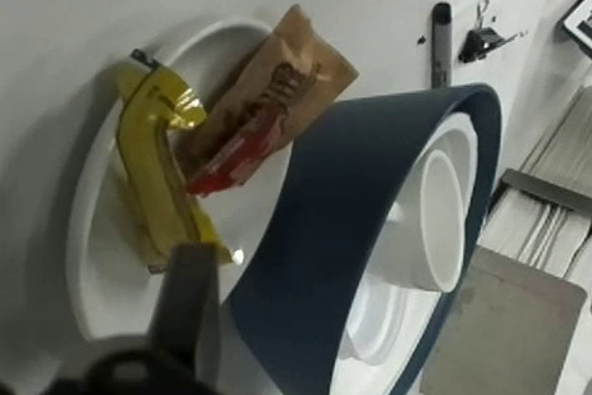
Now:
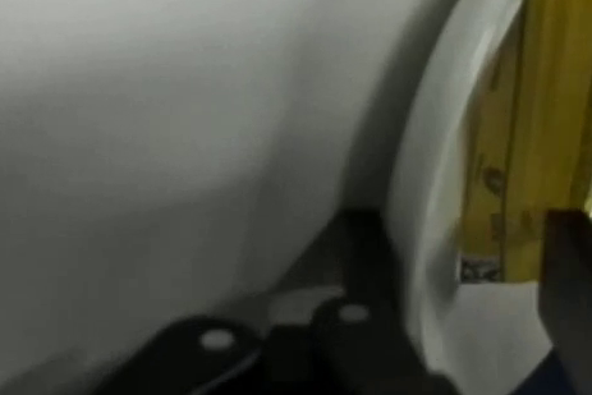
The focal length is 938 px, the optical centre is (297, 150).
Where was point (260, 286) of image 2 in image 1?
[24, 321]
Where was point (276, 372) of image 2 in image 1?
on the gripper
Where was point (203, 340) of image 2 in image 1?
on the gripper
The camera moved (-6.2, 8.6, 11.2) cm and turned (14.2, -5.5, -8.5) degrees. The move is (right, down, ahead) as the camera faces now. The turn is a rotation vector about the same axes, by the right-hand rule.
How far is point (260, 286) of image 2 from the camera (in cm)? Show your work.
Same point in image 1: (24, 321)
Lens distortion: small
Without the rotation = (24, 321) rotated by (-14.2, 5.5, 8.5) degrees = (62, 530)
Shift in y = 530 - 286 = 244 px
Pixels from centre = 530 - 150 = 380 px
Depth = (focal length × move down - pixels from centre × move ahead) / shift = (938 × 8.6 - 380 × 11.2) / 244 = (8066.8 - 4256) / 244 = 3810.8 / 244 = 15.6 cm
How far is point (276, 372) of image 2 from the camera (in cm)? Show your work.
Same point in image 1: it moves with the camera, so can't triangulate
Estimated depth ≈ 12.1 cm
